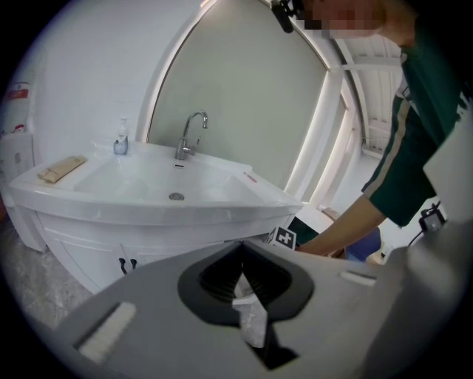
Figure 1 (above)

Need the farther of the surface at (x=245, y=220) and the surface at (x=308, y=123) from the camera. The surface at (x=308, y=123).
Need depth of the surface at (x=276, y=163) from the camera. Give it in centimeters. Approx. 117.1 cm.
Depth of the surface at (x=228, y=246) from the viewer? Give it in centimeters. Approx. 9.0 cm.
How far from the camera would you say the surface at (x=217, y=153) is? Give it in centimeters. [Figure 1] Approx. 82.2 cm.
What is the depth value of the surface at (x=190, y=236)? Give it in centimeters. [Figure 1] Approx. 26.1 cm.
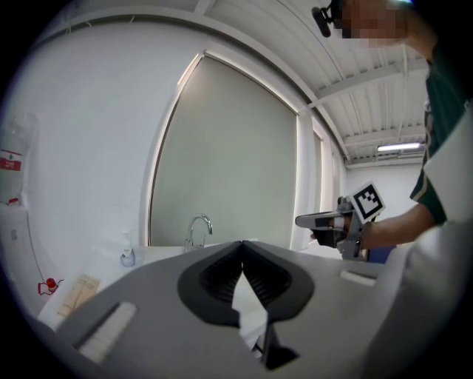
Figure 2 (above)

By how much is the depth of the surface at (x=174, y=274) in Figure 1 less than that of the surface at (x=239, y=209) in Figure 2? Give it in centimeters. 86.0 cm.
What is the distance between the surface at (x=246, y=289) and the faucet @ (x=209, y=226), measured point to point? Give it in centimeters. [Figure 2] Approx. 39.9 cm.
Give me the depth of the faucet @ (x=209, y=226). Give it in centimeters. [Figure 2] Approx. 45.4 cm.
